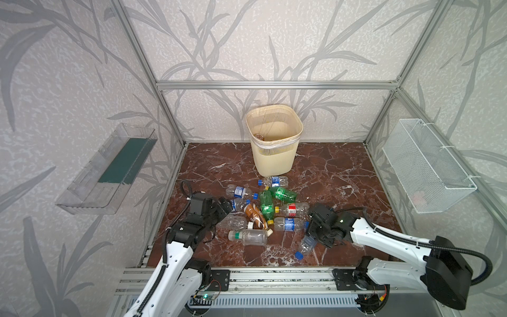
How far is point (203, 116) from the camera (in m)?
1.139
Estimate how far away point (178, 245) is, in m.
0.510
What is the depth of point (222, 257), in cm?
80.8
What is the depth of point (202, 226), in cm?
58.6
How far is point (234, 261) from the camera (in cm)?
79.9
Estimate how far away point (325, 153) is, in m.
1.184
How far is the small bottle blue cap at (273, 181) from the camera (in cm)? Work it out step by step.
Edges: (257, 181), (289, 181)
Physical span ≈ 16.5 cm
Span in the image = 289 - 257 = 32 px
Focal length ≈ 190 px
Depth = focal length × physical span / span in the image = 190 × 16.5 / 32 = 98.0 cm
